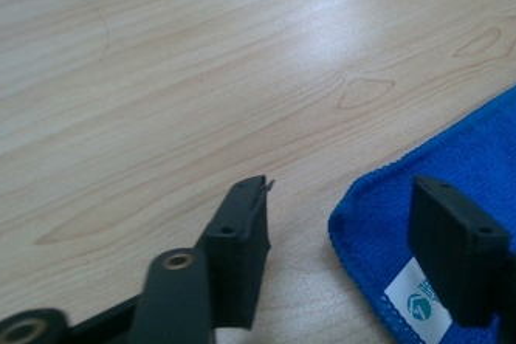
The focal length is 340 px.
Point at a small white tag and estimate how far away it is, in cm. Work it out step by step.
Position in the image: (411, 295)
Edges: (399, 275), (442, 335)
Size in pixels = √((442 − 399)² + (335 − 275)²) = 74 px
True size ≈ 2.0 cm
Depth = focal length × true size ÷ size in pixels = 340 × 2.0 ÷ 74 = 9.2 cm
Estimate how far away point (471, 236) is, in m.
0.07
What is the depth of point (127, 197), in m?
0.13
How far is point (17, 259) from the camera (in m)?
0.12
